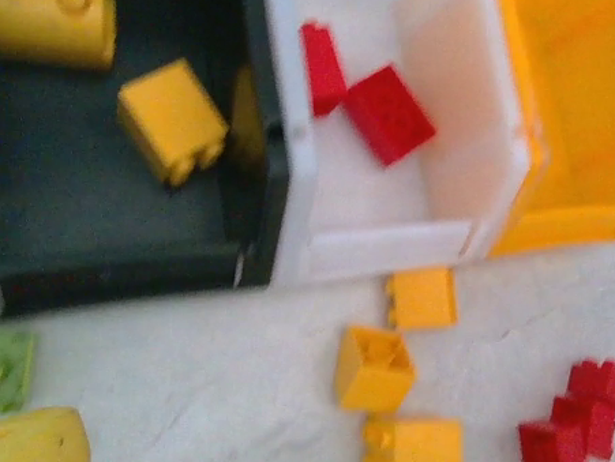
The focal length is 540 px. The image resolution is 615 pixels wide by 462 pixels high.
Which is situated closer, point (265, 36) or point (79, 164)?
point (265, 36)

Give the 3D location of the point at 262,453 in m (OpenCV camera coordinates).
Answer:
(-0.021, 0.108, 0.261)

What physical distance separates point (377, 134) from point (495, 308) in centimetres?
13.1

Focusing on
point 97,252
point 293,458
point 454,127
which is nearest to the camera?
point 97,252

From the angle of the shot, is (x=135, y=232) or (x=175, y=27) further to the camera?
(x=175, y=27)

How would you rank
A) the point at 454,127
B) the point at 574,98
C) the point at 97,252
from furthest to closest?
the point at 574,98, the point at 454,127, the point at 97,252

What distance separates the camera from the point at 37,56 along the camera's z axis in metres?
0.25

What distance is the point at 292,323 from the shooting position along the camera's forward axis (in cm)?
27.7

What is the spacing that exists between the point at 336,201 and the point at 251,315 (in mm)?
77

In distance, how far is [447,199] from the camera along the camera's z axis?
0.30m

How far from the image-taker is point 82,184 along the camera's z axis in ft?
0.84

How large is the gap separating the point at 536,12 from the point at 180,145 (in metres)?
0.27

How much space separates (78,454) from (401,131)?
0.24m

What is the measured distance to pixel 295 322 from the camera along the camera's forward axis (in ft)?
0.91

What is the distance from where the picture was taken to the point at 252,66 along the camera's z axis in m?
0.21

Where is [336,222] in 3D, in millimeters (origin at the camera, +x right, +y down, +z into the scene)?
(16, -4, 293)

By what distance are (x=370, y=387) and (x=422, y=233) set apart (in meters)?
0.08

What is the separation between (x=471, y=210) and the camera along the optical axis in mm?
279

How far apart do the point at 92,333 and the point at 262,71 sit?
138 millimetres

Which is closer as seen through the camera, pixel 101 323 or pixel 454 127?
pixel 101 323

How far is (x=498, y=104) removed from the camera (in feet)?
0.83

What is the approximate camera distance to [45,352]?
23.9cm

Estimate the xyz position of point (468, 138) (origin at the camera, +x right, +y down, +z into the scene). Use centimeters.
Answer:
(8.5, -4.9, 27.7)
